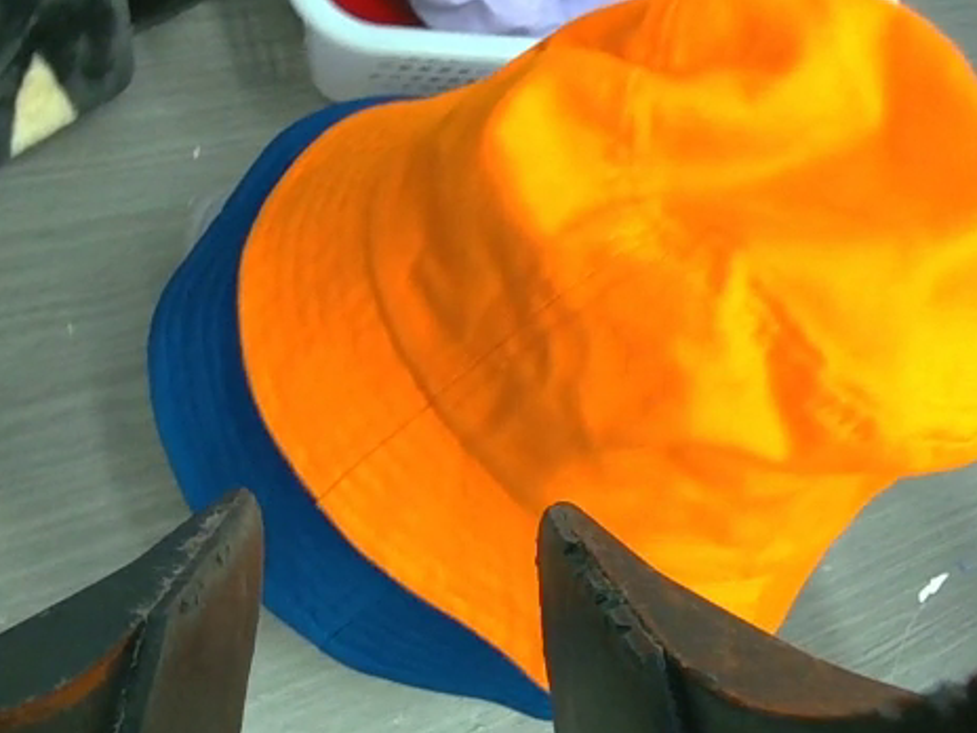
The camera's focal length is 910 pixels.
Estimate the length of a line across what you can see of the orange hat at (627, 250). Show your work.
Actual size ≈ 16.6 cm
Opposite edges: (541, 42), (781, 618)
Size in pixels = √((781 − 541)² + (618 − 42)²) = 624 px
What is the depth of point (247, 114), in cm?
47.4
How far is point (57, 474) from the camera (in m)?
0.40
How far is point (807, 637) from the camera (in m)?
0.50
